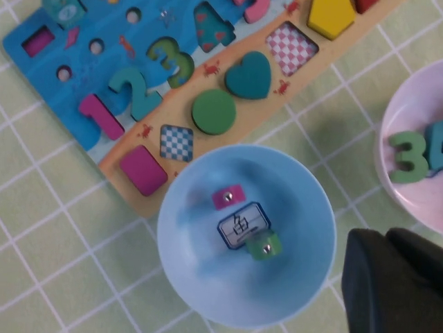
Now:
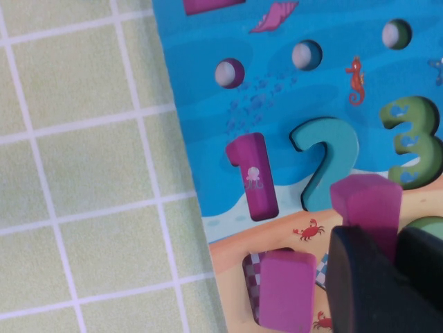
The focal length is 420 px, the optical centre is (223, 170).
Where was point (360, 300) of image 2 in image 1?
on the gripper
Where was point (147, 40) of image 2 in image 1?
[18, 73]
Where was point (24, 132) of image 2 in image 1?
out of view
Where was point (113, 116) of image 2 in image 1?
[12, 119]
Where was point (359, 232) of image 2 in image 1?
on the gripper
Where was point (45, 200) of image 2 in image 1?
out of view
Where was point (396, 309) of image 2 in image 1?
on the gripper
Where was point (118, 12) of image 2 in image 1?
out of view
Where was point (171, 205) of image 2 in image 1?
[59, 156]
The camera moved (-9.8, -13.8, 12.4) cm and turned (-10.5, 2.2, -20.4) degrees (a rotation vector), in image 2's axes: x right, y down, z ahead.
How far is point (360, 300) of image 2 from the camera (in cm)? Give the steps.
Same point in image 1: it moves with the camera, so can't triangulate
Estimated depth ≈ 7.5 cm
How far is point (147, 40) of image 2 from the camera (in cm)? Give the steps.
Same point in image 1: (18, 73)
Lens distortion: small
Corrected for the turn = (18, 73) rotated by (10.5, -2.2, 20.4) degrees = (47, -91)
Disparity in y = -91 − 40 = -131 px
Pixels from centre = -91 − 170 = -261 px
Depth = (focal length × move down − pixels from centre × move ahead) / disparity = (420 × (-13.8) − (-261) × 12.4) / (-131) = (-5796 − (-3236.4)) / (-131) = -2559.6 / (-131) = 19.5 cm
